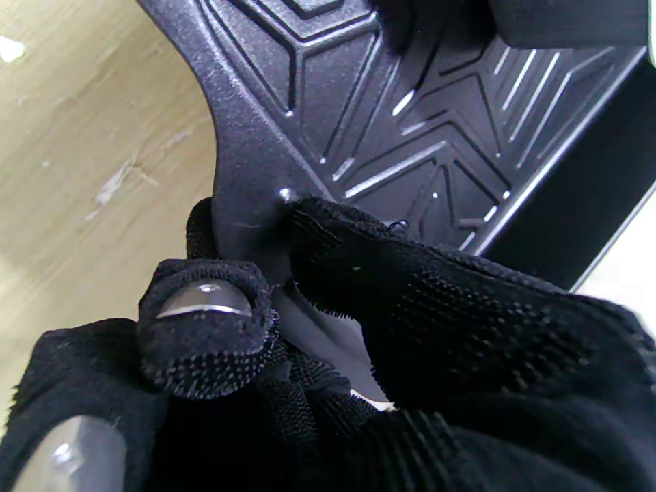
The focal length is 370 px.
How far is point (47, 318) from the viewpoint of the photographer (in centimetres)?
25.8

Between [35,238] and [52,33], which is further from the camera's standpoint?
[35,238]

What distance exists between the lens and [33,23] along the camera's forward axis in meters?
0.183

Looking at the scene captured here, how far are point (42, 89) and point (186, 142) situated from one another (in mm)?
93

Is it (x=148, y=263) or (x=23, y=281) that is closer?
(x=23, y=281)

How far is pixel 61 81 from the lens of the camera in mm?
202

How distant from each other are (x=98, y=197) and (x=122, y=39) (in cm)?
10.1

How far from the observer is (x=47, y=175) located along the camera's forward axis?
0.716ft

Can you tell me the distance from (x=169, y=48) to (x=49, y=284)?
7.15 inches

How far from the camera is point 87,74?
210 mm

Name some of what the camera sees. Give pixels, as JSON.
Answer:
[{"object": "large black ribbed baking tray", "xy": [397, 102]}]

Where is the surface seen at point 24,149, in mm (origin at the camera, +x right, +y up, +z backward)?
(-176, 56, -204)

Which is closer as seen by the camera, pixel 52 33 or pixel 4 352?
pixel 52 33

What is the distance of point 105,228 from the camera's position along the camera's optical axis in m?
0.258

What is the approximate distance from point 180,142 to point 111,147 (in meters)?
0.048

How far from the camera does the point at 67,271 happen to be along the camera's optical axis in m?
0.254

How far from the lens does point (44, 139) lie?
20.9cm

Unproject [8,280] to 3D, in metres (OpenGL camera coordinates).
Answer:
(-0.210, -0.023, -0.230)
